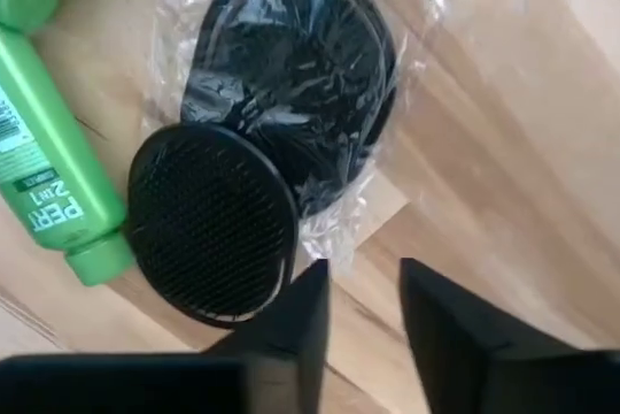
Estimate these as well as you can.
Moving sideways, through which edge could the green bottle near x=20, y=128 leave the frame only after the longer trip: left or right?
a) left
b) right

b)

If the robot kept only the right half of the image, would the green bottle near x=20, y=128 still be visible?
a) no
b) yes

a)

